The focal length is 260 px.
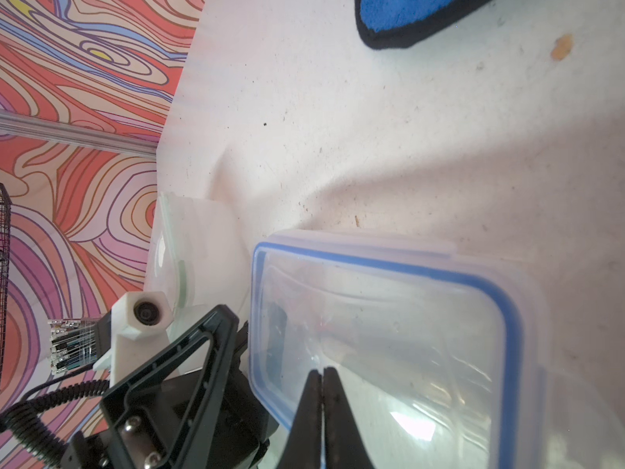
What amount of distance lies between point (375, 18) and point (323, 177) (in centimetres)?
9.1

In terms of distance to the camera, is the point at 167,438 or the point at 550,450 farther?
the point at 167,438

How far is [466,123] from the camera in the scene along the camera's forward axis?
11.5 cm

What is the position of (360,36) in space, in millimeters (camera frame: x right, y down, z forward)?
(29, -111, 158)

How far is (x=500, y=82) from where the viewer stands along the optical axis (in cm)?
10.5

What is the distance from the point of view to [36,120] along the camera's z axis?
0.656 meters

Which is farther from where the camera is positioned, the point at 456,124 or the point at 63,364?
the point at 63,364

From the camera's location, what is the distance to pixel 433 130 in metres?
0.127

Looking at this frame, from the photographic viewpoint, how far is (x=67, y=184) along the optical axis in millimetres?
675

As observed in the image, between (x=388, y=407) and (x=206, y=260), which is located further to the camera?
(x=206, y=260)

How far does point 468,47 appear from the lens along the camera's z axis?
0.115 meters

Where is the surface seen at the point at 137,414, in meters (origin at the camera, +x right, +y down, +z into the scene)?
(-0.092, 0.088, 0.141)

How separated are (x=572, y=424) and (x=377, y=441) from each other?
0.095 m

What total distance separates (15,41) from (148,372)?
26.87 inches

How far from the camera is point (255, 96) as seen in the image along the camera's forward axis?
0.924 ft

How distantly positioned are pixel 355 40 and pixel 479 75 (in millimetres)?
90

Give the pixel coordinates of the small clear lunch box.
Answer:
[386,325]

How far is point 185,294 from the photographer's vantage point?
23.6cm
